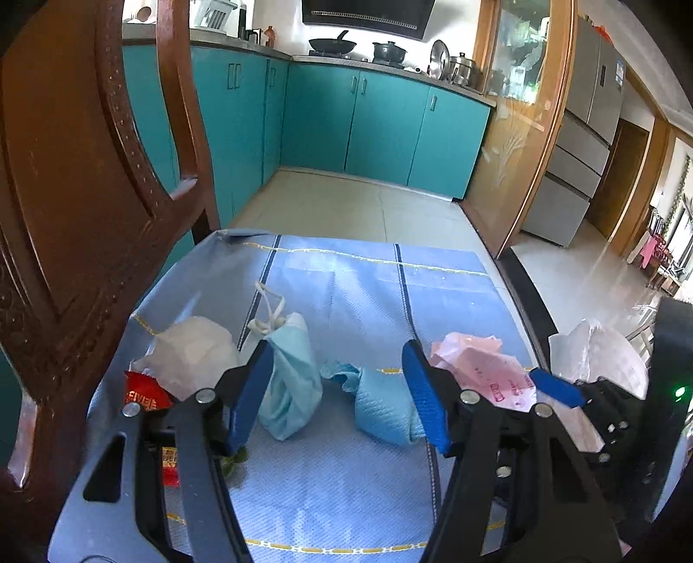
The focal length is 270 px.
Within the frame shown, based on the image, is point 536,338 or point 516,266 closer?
point 536,338

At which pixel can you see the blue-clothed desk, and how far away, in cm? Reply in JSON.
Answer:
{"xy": [338, 490], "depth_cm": 14.5}

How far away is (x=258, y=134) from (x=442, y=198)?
50.46 inches

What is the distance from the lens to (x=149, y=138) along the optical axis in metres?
0.433

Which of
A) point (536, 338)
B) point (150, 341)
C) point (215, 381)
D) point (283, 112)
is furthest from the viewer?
point (283, 112)

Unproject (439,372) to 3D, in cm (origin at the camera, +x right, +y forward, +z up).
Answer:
(3.8, 8.9, -3.5)

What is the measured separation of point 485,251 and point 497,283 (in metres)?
0.263

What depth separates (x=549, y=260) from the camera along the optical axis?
140.1 centimetres

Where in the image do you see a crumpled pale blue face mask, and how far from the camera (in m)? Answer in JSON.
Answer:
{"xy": [289, 389], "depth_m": 0.157}

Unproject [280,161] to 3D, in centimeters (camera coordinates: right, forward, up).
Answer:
(-36.6, 162.3, 77.8)

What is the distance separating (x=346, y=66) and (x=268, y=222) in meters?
1.055

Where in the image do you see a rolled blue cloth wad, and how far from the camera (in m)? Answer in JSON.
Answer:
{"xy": [385, 411], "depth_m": 0.167}

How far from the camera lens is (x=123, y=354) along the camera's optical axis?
0.169 meters

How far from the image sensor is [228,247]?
1.071 ft

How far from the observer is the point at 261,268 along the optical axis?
31.1 cm

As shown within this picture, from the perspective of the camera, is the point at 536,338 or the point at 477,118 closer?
the point at 536,338

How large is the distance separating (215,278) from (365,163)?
1548 millimetres

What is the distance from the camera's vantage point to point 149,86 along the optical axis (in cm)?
35.6

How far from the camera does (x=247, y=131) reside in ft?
3.245

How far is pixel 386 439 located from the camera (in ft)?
0.539
